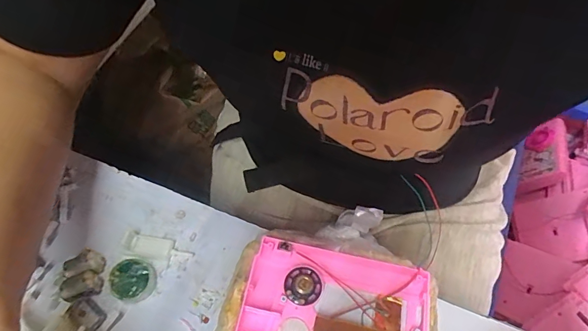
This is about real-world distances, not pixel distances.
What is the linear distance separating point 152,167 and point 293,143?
69.5cm

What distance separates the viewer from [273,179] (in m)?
0.41

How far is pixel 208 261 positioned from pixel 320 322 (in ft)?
0.37

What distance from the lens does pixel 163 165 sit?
1.01 metres

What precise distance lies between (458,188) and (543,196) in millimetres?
426

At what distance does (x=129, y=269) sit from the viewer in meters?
0.32

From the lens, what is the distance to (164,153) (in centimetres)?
100.4

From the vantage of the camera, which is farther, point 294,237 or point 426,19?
point 294,237

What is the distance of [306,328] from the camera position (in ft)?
0.97

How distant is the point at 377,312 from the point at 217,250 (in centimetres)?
14.3

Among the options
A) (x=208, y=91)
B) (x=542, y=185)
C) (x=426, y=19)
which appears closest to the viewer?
(x=426, y=19)

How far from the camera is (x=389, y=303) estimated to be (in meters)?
0.31

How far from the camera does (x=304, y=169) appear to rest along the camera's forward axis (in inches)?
16.64

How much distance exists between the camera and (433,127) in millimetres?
254

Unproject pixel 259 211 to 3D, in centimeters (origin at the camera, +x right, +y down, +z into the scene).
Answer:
(-3.8, 5.1, 44.6)

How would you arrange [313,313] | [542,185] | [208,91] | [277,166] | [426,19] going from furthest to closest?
[208,91]
[542,185]
[277,166]
[313,313]
[426,19]

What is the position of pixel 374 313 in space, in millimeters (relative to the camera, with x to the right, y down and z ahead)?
(60, 110, 302)

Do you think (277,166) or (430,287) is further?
(277,166)

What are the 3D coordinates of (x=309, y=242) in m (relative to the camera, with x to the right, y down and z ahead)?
(0.013, 0.061, 0.321)

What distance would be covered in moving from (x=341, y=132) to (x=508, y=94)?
106 mm

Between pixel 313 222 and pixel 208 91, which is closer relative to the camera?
pixel 313 222

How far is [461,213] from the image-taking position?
44.0cm

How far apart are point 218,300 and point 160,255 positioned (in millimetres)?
65
